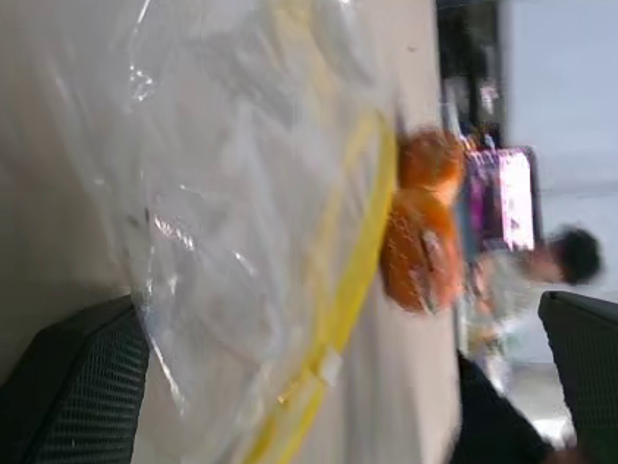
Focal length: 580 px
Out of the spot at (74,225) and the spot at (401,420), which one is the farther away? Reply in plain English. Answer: Of the spot at (74,225) and the spot at (401,420), the camera is farther from the spot at (401,420).
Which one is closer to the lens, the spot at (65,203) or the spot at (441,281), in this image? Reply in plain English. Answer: In the comparison between the spot at (65,203) and the spot at (441,281), the closer to the camera is the spot at (65,203).
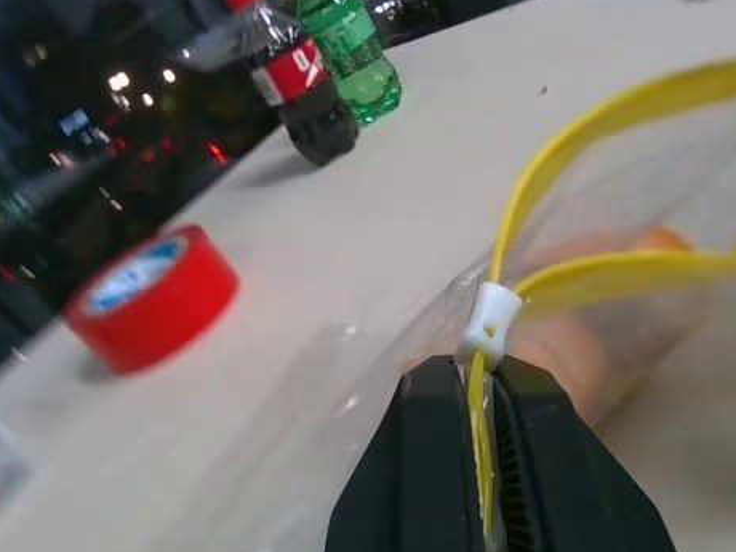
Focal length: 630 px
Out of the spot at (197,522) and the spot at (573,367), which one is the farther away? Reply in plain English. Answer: Of the spot at (197,522) and the spot at (573,367), the camera is farther from the spot at (197,522).
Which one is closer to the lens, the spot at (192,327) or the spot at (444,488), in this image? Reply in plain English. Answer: In the comparison between the spot at (192,327) and the spot at (444,488), the closer to the camera is the spot at (444,488).
